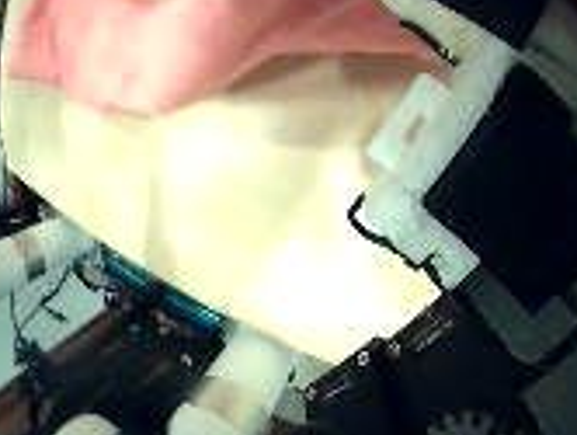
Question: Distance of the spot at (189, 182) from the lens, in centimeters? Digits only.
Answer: 28

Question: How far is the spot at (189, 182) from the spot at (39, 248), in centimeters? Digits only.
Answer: 37

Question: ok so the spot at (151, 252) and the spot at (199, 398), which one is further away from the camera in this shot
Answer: spot at (151, 252)

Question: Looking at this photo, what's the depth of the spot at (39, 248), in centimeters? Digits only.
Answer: 36

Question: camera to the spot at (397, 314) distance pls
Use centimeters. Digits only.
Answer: 25

